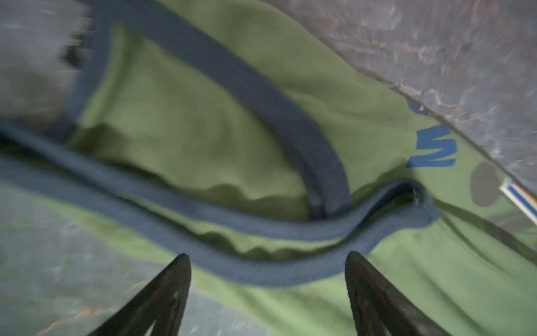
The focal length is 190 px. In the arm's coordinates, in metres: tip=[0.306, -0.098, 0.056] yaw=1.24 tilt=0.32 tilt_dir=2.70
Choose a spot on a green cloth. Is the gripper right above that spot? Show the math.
Green cloth: pixel (165, 126)
Spot straight below the gripper: (264, 231)
Offset right in the image ≈ -0.065 m
Offset up in the image ≈ 0.067 m
Image right, in the arm's axes = (cos(yaw), sin(yaw)) = (cos(1.24), sin(1.24)) = (0.325, 0.946)
Image up, in the arm's axes = (-sin(yaw), cos(yaw)) = (-0.946, 0.325)
Move = offset right × image right + offset up × image up = -0.065 × (0.325, 0.946) + 0.067 × (-0.946, 0.325) = (-0.085, -0.040) m
Goal = tip + move = (0.306, -0.098) + (-0.085, -0.040) = (0.221, -0.138) m
Length of the move = √((-0.085)² + (-0.040)²) = 0.094 m
Lined up (within 0.02 m)? 0.094 ≥ 0.02, so no
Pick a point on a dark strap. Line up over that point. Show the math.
Dark strap: pixel (146, 16)
Spot straight below the gripper: (264, 231)
Offset right in the image ≈ -0.069 m
Offset up in the image ≈ 0.127 m
Image right, in the arm's axes = (cos(yaw), sin(yaw)) = (cos(1.24), sin(1.24)) = (0.325, 0.946)
Image up, in the arm's axes = (-sin(yaw), cos(yaw)) = (-0.946, 0.325)
Move = offset right × image right + offset up × image up = -0.069 × (0.325, 0.946) + 0.127 × (-0.946, 0.325) = (-0.143, -0.024) m
Goal = tip + move = (0.306, -0.098) + (-0.143, -0.024) = (0.163, -0.122) m
Length of the move = √((-0.143)² + (-0.024)²) = 0.145 m
Lined up already (within 0.02 m)? 0.145 ≥ 0.02, so no
